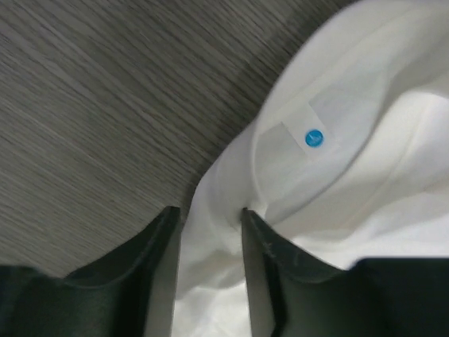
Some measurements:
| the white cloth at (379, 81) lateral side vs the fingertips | Right |
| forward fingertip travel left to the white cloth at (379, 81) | 46mm |
